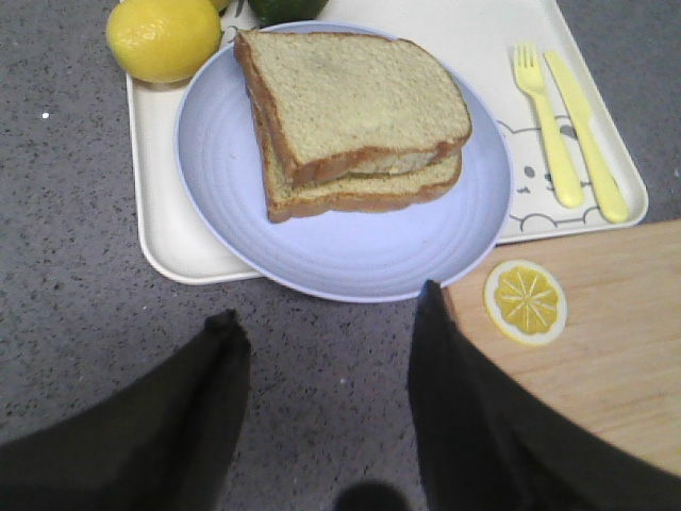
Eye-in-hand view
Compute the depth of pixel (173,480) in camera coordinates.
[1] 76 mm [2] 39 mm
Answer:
[1] 76 mm
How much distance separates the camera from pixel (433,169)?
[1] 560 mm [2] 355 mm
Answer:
[2] 355 mm
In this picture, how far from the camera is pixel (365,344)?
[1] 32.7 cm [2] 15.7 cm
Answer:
[1] 32.7 cm
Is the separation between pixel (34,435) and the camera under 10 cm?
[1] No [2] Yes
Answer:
[2] Yes
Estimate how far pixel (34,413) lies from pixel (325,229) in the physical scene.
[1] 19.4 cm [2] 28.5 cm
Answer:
[1] 19.4 cm
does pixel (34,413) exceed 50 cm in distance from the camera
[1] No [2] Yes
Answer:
[1] No
